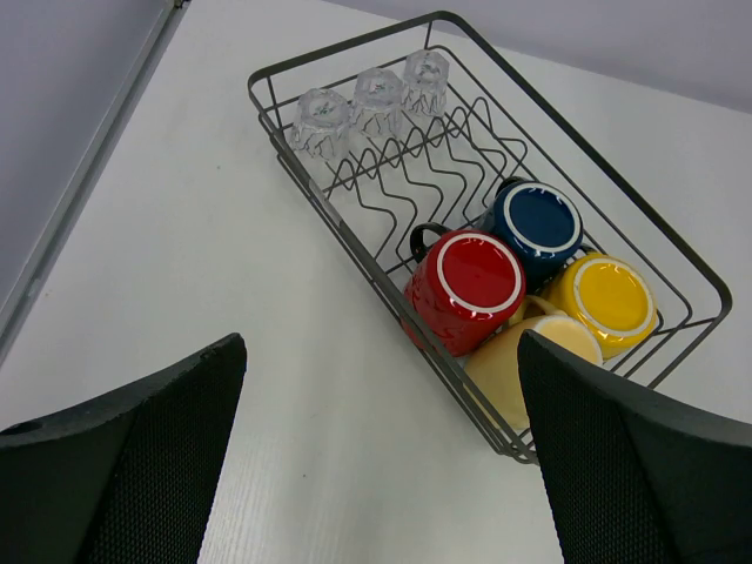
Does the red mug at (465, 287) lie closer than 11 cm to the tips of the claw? no
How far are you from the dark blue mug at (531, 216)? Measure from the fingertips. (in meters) about 0.287 m
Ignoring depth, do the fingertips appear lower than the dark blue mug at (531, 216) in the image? yes
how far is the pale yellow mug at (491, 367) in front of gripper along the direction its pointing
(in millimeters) about 100 mm
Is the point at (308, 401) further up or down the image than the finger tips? down
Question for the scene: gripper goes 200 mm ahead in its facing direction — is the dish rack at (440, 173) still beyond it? yes
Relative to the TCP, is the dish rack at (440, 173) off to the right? yes
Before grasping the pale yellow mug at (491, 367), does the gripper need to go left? no
